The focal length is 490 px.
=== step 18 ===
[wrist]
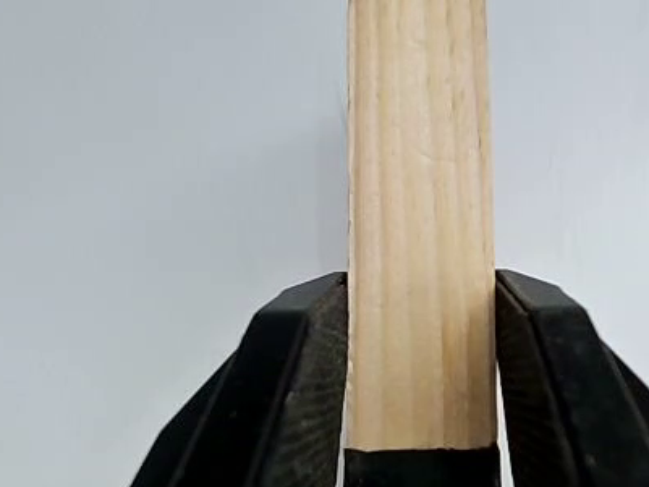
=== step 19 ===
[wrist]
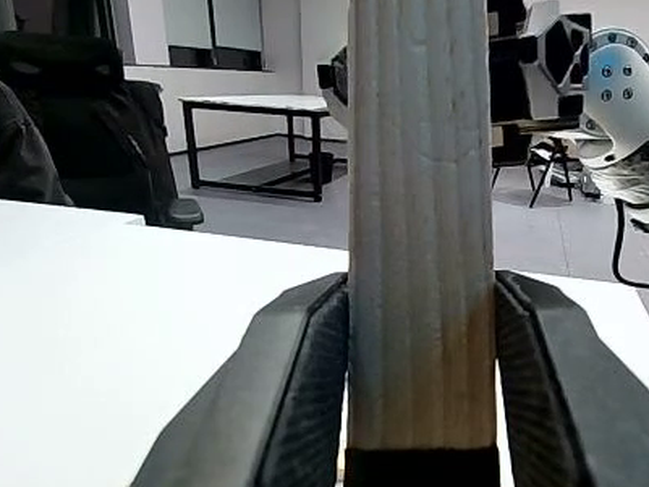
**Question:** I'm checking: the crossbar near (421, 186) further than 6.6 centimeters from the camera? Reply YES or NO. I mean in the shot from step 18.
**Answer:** YES.

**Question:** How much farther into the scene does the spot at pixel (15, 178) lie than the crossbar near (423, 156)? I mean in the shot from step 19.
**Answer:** 105.0 centimeters.

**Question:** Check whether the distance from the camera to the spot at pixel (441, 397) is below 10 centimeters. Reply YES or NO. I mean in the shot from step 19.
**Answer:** YES.

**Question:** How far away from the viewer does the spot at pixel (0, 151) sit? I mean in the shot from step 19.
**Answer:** 113.4 centimeters.

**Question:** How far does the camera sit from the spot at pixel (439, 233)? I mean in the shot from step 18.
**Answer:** 9.2 centimeters.

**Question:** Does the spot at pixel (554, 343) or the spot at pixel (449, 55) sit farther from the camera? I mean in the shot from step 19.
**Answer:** The spot at pixel (449, 55).

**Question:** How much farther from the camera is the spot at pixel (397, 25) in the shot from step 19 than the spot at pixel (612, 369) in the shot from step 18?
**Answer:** 3.4 centimeters.

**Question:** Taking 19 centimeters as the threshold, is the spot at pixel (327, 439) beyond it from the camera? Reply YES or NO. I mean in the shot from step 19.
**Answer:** NO.

